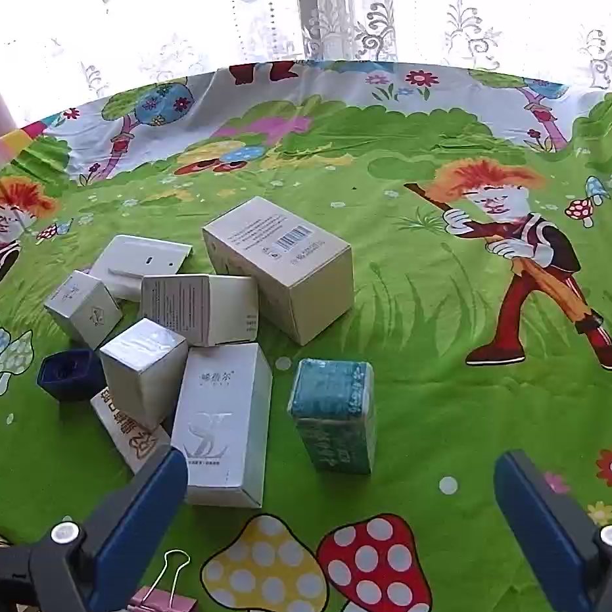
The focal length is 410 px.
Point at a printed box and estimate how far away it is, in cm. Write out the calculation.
Position in the image: (198, 307)
Opposite edges: (199, 273), (199, 347)
Size in pixels = 347 - 273 = 74 px
Real size ≈ 4.0 cm
Depth = focal length * real size / size in pixels = 410 * 4.0 / 74 = 22.2 cm
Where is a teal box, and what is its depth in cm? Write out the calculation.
Position in the image: (332, 413)
Opposite edges: (289, 414), (373, 419)
Size in pixels = sqrt((373 - 289)^2 + (419 - 414)^2) = 84 px
Real size ≈ 3.2 cm
Depth = focal length * real size / size in pixels = 410 * 3.2 / 84 = 15.6 cm
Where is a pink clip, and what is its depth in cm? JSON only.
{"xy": [162, 611], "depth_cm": 14.5}
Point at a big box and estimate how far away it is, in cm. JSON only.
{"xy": [280, 267], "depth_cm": 22.5}
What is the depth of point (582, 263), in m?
0.285
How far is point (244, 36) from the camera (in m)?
0.518
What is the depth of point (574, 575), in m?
0.059
